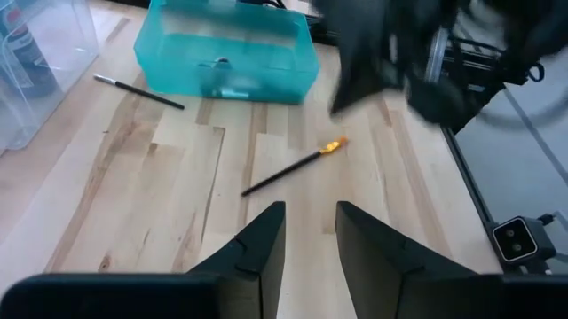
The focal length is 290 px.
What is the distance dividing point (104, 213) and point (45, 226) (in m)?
0.050

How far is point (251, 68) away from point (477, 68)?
1.747 ft

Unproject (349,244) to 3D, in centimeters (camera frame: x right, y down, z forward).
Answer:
(2.0, 2.6, 9.0)

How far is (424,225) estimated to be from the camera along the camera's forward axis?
1.211 ft

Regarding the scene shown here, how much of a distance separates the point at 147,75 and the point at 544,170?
242.4 centimetres

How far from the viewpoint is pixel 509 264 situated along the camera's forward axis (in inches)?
13.53

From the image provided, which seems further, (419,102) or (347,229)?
(419,102)

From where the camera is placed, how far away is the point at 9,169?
0.304 m

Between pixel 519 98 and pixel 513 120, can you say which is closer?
pixel 513 120

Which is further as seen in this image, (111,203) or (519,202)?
(519,202)

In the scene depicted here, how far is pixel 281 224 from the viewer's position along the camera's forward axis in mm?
84

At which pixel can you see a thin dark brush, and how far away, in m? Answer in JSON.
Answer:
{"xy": [288, 170], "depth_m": 0.378}

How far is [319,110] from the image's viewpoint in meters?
0.466

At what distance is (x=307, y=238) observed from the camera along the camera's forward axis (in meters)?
0.326

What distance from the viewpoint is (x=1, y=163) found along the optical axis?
306 millimetres

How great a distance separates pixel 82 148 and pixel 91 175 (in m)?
0.043

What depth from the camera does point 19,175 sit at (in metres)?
0.302

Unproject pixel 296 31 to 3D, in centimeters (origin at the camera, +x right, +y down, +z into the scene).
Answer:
(1.9, -24.4, 53.3)
